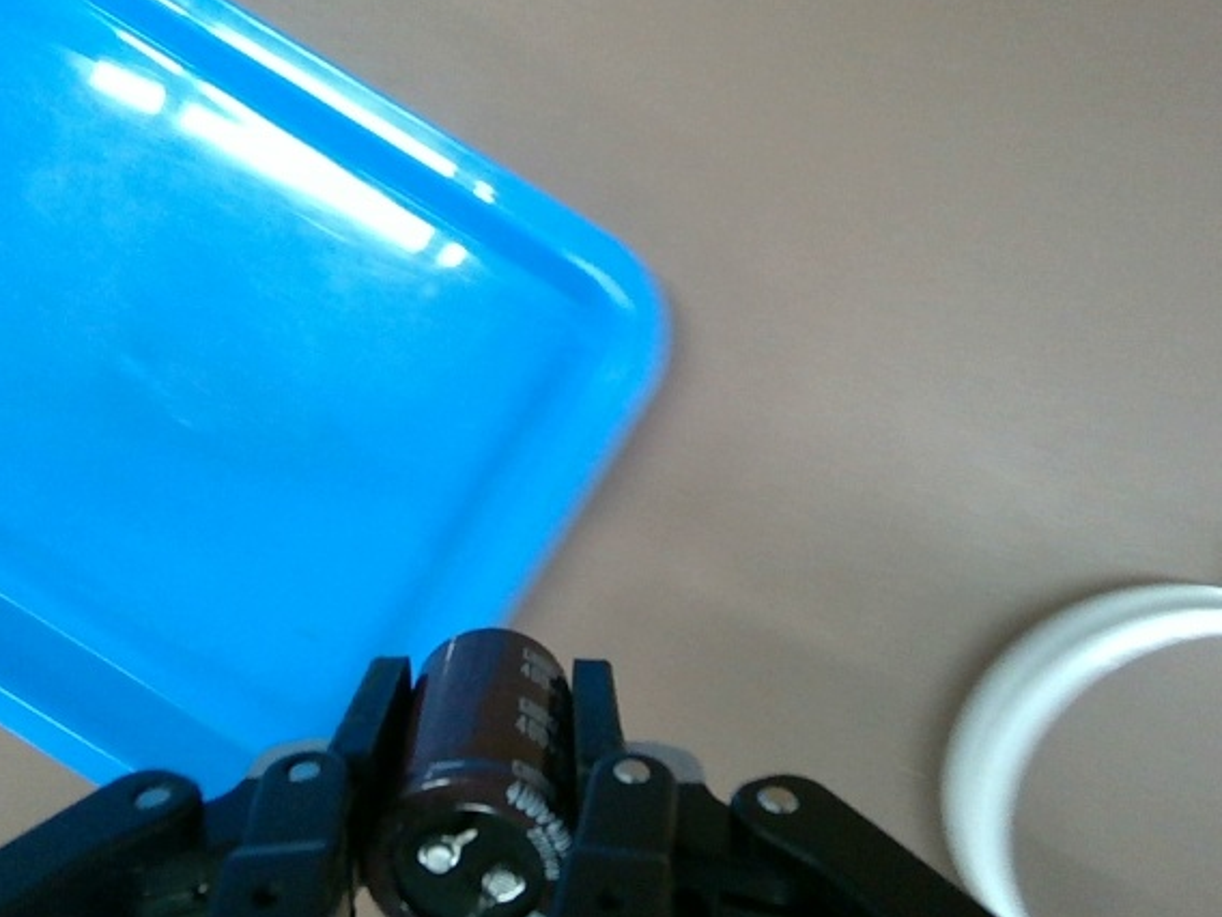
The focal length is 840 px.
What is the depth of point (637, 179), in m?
0.298
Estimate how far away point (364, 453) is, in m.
0.312
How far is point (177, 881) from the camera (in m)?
0.105
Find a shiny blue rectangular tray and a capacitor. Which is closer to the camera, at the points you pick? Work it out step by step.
Shiny blue rectangular tray: pixel (239, 386), depth ≈ 31.1 cm
Capacitor: pixel (470, 849), depth ≈ 10.8 cm
Comparison: 10.8 < 31.1
Closer: capacitor
